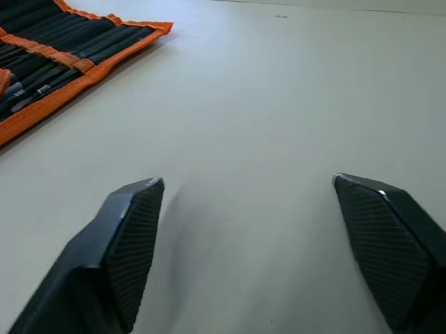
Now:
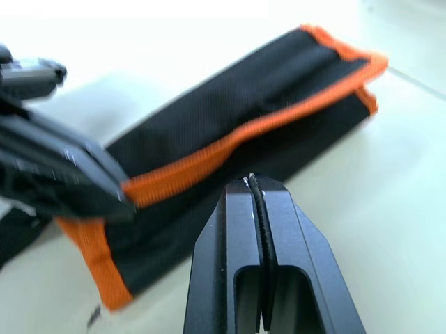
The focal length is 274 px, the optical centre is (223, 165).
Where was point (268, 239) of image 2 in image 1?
on the gripper
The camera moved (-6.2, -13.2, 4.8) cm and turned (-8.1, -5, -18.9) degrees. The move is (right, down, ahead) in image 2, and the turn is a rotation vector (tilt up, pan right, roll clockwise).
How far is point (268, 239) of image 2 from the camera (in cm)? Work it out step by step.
In image 1: it moves with the camera, so can't triangulate
Estimated depth ≈ 6.3 cm
